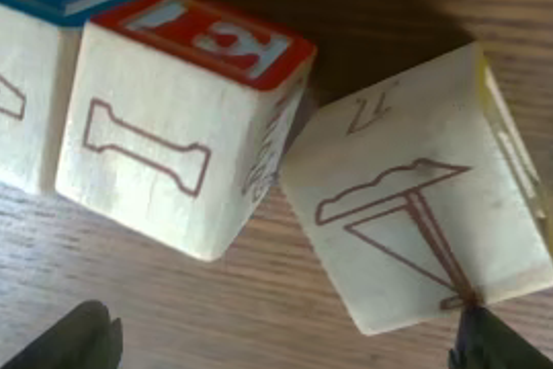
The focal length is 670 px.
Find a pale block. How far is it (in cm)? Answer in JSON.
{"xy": [189, 85], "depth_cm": 9.5}
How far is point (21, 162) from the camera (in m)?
0.107
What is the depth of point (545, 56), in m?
0.109
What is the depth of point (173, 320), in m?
0.150
